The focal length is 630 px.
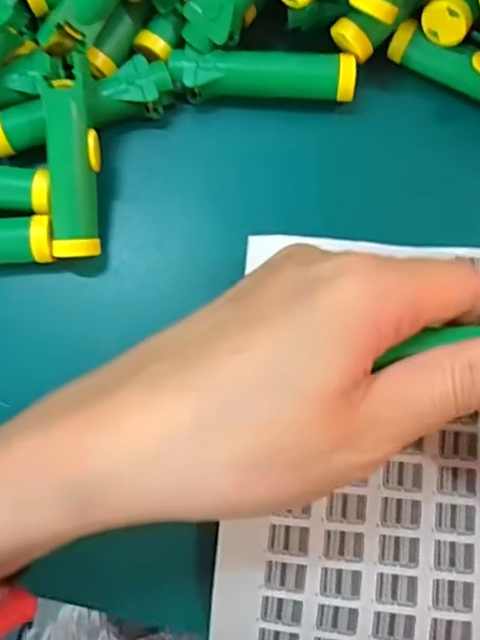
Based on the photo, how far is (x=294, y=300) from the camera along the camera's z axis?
16.1 centimetres

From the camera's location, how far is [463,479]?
0.24 m

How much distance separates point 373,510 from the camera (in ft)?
0.78

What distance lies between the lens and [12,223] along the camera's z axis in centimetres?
25.6

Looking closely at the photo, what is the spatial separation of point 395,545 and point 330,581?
2.7 centimetres

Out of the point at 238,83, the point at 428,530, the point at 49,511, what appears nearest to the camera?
the point at 49,511

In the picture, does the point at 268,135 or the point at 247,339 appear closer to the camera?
the point at 247,339

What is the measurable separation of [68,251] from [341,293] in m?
0.14

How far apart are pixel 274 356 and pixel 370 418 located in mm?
29

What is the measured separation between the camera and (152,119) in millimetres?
275

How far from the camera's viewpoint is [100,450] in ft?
0.52

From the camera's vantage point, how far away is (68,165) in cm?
25.1

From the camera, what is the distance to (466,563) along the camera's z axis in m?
0.24

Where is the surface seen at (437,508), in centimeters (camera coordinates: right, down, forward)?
(7.2, 6.8, 24.0)

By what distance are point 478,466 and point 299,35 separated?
0.654ft

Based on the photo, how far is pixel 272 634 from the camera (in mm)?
244

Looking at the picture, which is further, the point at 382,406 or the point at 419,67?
the point at 419,67

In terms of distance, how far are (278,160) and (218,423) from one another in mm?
176

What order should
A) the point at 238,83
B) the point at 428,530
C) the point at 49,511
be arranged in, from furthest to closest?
the point at 238,83, the point at 428,530, the point at 49,511

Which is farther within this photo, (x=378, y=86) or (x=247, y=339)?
(x=378, y=86)

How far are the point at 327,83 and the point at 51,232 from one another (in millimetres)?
136

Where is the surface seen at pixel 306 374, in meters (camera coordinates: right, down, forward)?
(0.016, 0.013, 0.156)

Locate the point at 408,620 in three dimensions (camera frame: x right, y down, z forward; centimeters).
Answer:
(6.0, 10.6, 23.8)
